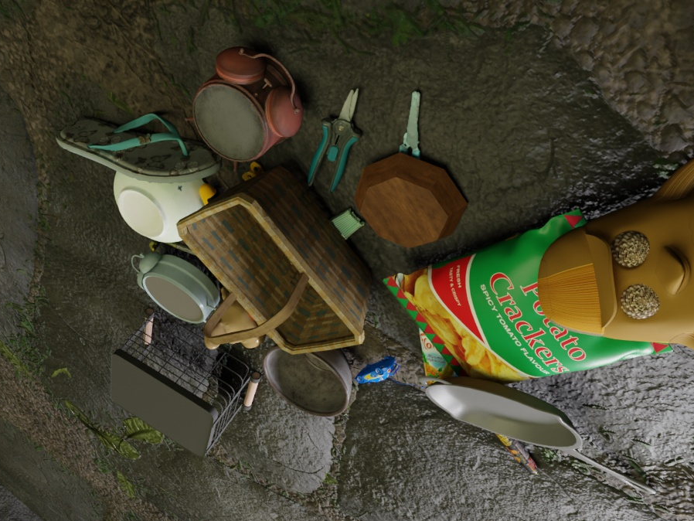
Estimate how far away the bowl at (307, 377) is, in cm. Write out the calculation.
Edges: (265, 378), (352, 378)
Actual size ≈ 13.2 cm
Size in pixels = 352 − 265 = 87 px
Focal length ≈ 710 px
Depth = focal length × actual size ÷ size in pixels = 710 × 13.2 ÷ 87 = 107.7 cm
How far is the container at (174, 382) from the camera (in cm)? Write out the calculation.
Edges: (125, 341), (234, 417)
Actual size ≈ 23.2 cm
Size in pixels = √((234 − 125)² + (417 − 341)²) = 133 px
Depth = focal length × actual size ÷ size in pixels = 710 × 23.2 ÷ 133 = 123.8 cm
